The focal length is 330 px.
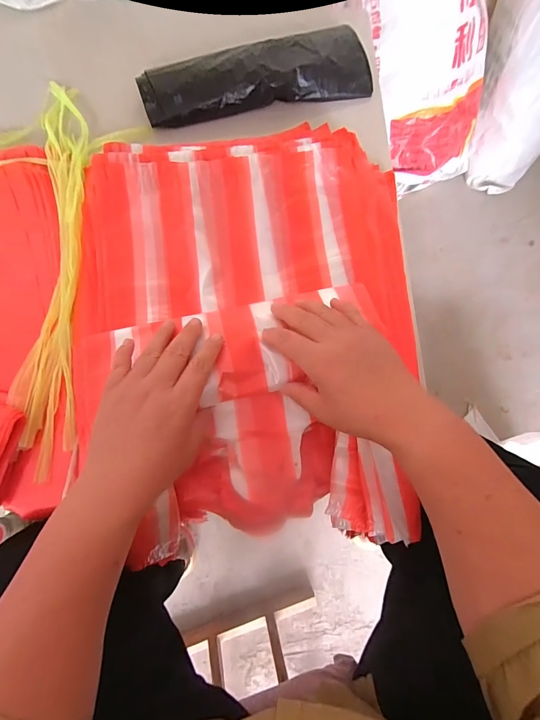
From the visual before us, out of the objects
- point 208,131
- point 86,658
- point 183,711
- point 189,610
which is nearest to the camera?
point 86,658

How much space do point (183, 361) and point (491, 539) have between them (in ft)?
0.909

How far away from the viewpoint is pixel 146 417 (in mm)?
274

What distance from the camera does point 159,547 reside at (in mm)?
346

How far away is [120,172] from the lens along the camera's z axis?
39.1cm

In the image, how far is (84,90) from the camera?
0.593m

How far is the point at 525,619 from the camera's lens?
0.737 ft

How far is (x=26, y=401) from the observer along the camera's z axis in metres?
0.366

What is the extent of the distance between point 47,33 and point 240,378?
0.713 m

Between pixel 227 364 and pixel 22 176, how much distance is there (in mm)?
385

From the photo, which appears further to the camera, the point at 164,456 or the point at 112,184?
the point at 112,184

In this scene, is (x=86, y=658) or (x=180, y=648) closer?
(x=86, y=658)

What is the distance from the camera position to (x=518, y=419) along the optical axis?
85.4cm

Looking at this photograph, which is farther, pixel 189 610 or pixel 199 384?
pixel 189 610

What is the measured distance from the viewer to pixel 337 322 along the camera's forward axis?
305mm

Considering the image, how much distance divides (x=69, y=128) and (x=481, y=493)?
0.669 m

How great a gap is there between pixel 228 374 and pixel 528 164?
1172 millimetres

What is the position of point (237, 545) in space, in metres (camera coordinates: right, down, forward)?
(-0.074, 0.416, 0.750)

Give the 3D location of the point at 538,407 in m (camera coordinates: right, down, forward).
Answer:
(0.705, 0.124, 0.878)

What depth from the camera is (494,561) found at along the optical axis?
0.763 ft

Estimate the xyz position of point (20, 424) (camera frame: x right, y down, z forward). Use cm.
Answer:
(-26.7, 6.8, 35.7)

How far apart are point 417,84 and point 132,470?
93.8 cm

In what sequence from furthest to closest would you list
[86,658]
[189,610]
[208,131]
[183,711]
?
[189,610]
[208,131]
[183,711]
[86,658]
